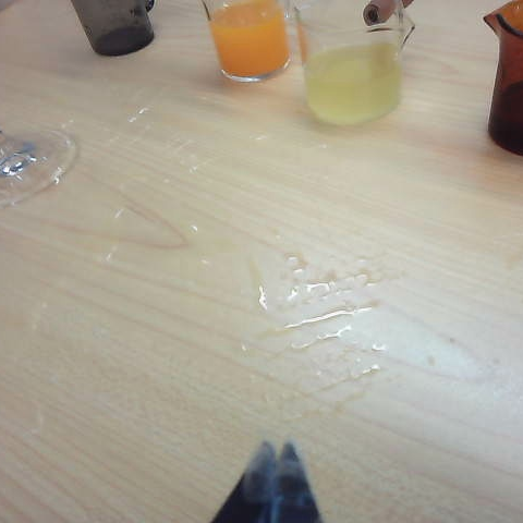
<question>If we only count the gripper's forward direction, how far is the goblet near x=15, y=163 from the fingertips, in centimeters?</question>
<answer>22.0 cm</answer>
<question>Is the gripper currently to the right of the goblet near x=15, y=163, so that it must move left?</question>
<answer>yes</answer>
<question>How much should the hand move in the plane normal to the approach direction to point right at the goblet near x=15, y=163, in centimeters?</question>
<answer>left 18.3 cm, down 2.6 cm</answer>
